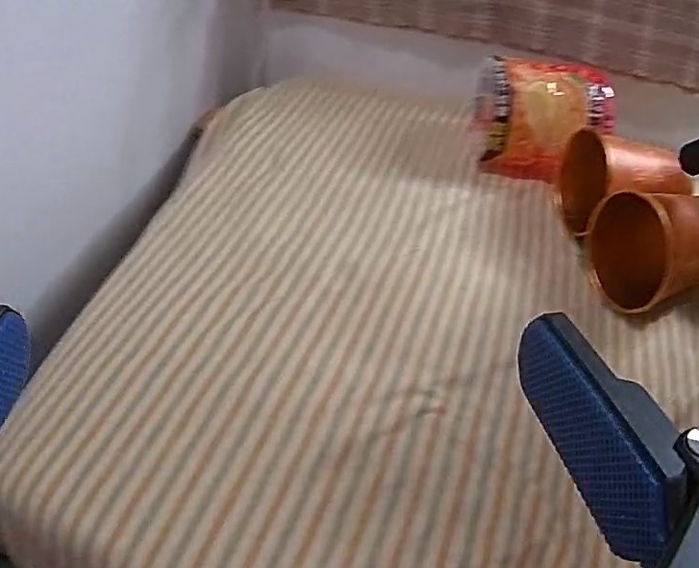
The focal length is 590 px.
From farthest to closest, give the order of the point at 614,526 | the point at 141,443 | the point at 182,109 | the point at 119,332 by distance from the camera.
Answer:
the point at 182,109
the point at 119,332
the point at 141,443
the point at 614,526

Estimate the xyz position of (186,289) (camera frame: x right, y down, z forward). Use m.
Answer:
(-0.093, 0.005, 0.330)

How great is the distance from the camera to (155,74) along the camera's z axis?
404mm

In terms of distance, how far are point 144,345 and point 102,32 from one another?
20.4 cm

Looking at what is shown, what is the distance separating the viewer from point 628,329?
13.25 inches

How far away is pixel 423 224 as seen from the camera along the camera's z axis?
15.50 inches

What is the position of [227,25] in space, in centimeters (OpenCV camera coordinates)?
(-10.7, -22.9, 48.1)

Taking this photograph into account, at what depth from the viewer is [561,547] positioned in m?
0.240

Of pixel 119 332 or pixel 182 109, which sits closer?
pixel 119 332

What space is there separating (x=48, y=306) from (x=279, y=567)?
0.798ft

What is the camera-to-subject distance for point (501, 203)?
0.418 meters

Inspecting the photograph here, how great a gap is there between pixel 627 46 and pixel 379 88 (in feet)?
0.768

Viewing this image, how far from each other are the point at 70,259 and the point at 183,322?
123 millimetres

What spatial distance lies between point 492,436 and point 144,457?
164 mm

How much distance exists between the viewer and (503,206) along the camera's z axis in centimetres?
41.6

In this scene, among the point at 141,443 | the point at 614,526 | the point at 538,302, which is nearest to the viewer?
the point at 614,526

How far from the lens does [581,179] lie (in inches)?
15.65

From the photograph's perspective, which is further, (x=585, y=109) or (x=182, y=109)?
(x=182, y=109)

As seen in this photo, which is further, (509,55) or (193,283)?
(509,55)

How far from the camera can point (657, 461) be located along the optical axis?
7.3 centimetres

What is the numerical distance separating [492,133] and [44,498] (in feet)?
1.197

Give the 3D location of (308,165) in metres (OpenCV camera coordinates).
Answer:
(-0.030, -0.088, 0.431)

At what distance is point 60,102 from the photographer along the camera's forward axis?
316 mm
